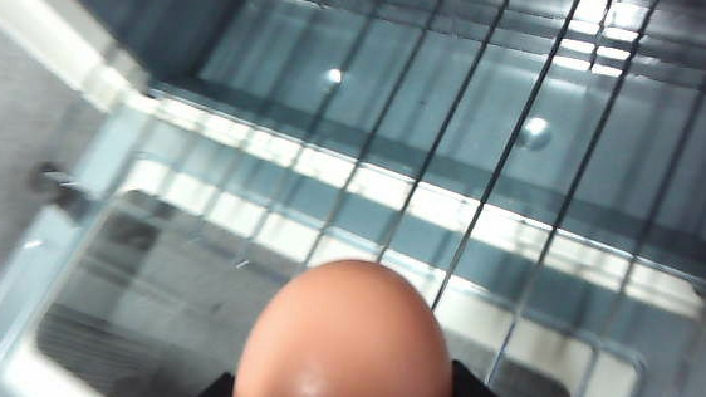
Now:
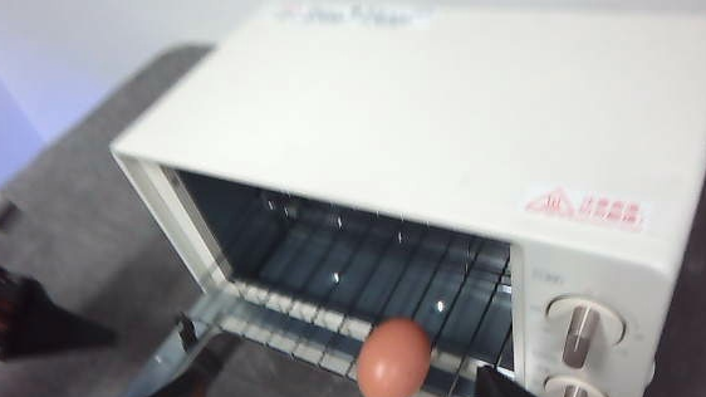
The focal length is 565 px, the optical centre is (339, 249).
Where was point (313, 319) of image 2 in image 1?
[294, 162]
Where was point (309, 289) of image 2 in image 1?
[284, 100]
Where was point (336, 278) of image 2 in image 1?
[334, 76]
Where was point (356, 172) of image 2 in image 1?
out of view
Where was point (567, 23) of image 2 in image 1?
out of view
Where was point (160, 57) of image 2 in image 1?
out of view
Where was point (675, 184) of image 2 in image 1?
out of view
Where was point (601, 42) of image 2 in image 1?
out of view
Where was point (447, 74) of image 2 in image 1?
out of view
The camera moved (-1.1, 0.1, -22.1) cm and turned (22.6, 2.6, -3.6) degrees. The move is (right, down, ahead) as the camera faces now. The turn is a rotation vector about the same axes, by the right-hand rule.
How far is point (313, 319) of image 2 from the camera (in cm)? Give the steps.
In image 1: (294, 162)
Lens distortion: small
Without the rotation = (294, 162) rotated by (-22.6, -2.6, 3.6) degrees = (265, 385)
Shift in y = 385 - 319 = 66 px
Pixels from centre = 385 - 249 = 136 px
Depth = (focal length * move down - pixels from centre * move ahead) / shift = (565 * 0.1 - 136 * (-22.1)) / 66 = (56.5 - (-3005.6)) / 66 = 3062.1 / 66 = 46.4 cm
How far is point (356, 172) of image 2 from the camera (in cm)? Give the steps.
In image 1: out of view, so can't triangulate
Estimated depth ~ 32.5 cm
